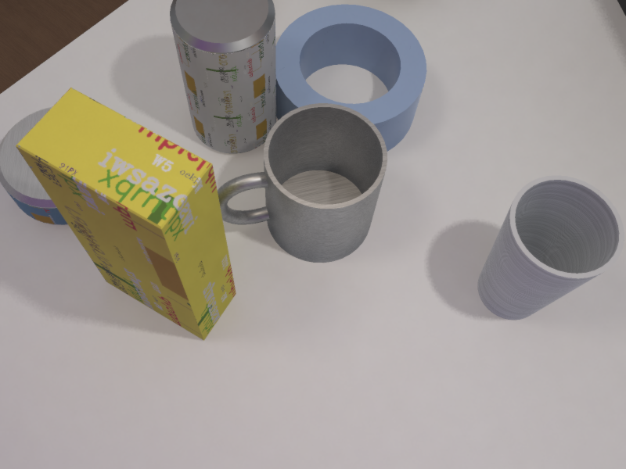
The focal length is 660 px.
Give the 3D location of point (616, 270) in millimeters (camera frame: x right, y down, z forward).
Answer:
(221, 26, 478)

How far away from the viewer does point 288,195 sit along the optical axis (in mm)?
398

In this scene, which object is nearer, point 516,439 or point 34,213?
point 516,439

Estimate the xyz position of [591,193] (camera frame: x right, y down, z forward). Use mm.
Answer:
(164, -24, 386)

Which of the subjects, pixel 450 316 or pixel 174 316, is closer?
pixel 174 316

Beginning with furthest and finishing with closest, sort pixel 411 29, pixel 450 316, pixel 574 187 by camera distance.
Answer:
pixel 411 29 → pixel 450 316 → pixel 574 187

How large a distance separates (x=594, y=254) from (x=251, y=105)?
0.796 ft

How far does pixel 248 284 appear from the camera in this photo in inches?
18.16

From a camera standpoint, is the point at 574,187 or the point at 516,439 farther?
the point at 516,439

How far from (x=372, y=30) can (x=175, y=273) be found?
0.272m

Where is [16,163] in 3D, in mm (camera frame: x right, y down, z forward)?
(-206, -49, 455)

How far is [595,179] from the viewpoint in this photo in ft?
1.676

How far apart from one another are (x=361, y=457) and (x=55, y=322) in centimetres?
22.3

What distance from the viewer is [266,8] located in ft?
1.346

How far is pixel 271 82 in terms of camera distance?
45.5 centimetres

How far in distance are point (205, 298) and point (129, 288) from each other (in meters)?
0.066

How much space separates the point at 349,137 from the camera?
1.477ft

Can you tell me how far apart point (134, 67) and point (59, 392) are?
0.266 m

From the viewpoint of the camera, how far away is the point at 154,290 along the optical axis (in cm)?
39.5

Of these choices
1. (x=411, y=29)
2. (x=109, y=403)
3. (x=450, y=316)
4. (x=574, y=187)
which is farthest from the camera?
(x=411, y=29)

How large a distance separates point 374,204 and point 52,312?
9.06 inches

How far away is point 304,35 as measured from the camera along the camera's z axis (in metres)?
0.498

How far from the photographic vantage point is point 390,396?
432mm
